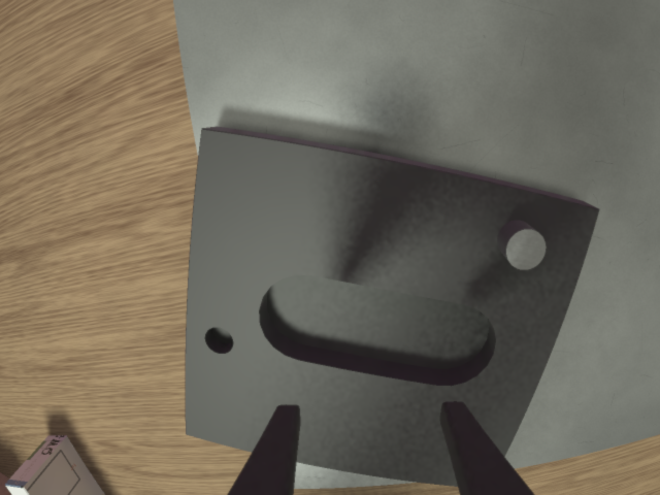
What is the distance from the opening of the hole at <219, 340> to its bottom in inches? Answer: 0.4
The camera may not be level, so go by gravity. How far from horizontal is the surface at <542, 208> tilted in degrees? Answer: 0
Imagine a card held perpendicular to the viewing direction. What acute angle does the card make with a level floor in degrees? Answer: 18
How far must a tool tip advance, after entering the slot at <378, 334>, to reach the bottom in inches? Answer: 0.6
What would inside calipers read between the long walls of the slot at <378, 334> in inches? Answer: 1.6
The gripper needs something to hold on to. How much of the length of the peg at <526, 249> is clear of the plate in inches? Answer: 0.6
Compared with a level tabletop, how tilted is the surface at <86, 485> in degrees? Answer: 90
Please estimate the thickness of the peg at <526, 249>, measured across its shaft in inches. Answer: 0.6
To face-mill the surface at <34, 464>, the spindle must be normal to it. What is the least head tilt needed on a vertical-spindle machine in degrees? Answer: 90
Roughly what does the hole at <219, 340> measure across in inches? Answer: 0.5
